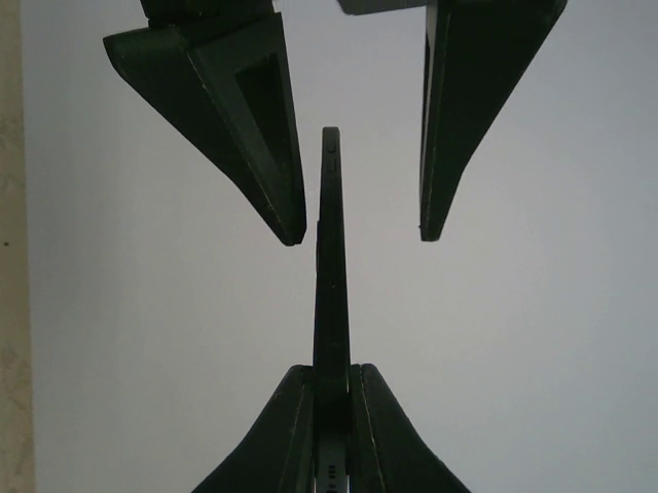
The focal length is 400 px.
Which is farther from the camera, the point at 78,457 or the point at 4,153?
the point at 78,457

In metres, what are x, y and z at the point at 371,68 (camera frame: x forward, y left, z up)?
(0.557, -0.059, 0.244)

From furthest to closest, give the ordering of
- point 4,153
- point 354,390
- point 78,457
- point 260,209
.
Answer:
point 78,457 > point 4,153 > point 260,209 > point 354,390

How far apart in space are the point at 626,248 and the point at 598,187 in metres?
0.094

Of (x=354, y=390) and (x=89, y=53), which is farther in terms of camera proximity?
(x=89, y=53)

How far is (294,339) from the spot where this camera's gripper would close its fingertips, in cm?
47.5

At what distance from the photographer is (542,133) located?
0.558m

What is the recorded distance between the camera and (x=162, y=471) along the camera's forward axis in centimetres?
54.4

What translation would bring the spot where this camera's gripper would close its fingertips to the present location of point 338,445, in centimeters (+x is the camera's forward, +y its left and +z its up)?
(-1.7, -0.1, -0.6)

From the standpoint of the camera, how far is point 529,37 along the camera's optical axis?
0.073 meters

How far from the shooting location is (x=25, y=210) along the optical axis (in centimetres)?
53.7

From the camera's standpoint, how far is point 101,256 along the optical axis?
545 millimetres

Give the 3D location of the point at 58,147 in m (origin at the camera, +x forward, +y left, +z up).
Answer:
(0.545, 0.371, 0.133)

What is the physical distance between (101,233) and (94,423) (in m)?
0.258

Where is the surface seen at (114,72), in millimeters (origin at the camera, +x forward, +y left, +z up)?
(552, 297, 238)

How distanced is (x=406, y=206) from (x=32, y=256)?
513mm

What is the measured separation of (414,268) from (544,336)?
20.6 cm

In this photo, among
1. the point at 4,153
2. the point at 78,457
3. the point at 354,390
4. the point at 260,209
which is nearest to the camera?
the point at 354,390

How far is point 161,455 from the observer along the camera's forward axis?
54.5 cm

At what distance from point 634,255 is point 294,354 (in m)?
0.497

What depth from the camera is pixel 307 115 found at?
0.556 meters

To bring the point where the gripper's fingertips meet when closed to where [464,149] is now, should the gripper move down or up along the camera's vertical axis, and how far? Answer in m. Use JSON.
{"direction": "up", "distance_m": 0.056}

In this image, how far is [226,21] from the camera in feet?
0.320

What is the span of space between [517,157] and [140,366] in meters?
0.594

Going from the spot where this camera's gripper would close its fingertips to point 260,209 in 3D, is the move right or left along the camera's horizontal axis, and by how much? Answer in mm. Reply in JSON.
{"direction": "left", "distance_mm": 21}

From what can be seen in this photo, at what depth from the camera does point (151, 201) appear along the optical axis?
55.1cm

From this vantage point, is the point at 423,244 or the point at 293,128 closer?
the point at 293,128
